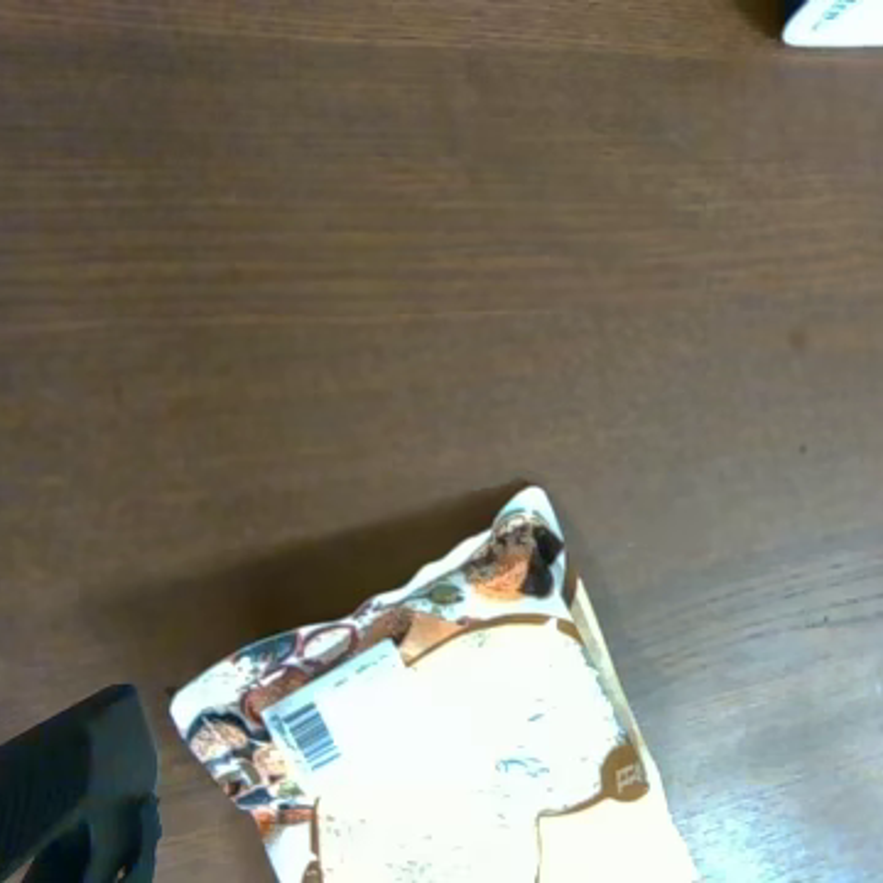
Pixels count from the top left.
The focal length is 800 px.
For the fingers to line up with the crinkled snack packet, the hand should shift 5.0 cm to the left.
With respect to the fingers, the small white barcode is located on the left.
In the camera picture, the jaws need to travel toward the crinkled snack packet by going down.
